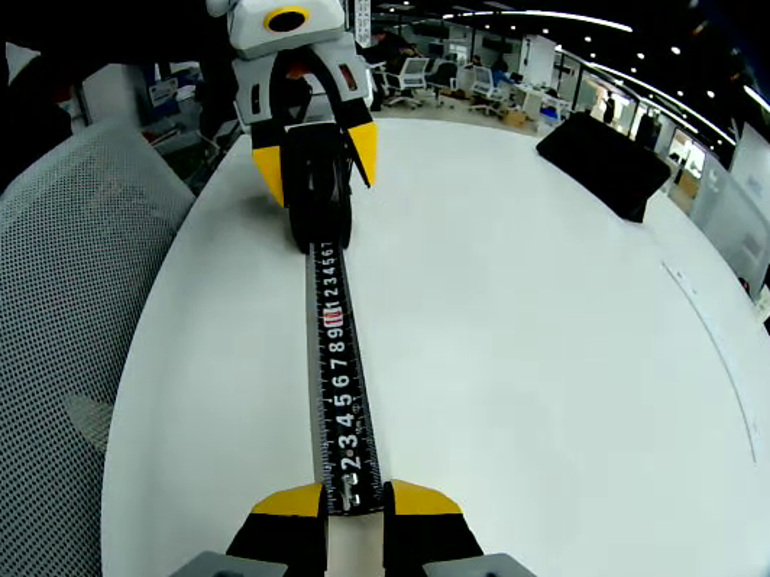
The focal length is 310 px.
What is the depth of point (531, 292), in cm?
19.7
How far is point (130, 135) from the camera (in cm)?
21.5
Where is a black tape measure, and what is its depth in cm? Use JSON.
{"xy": [348, 441], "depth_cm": 12.9}
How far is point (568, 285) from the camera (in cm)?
20.4
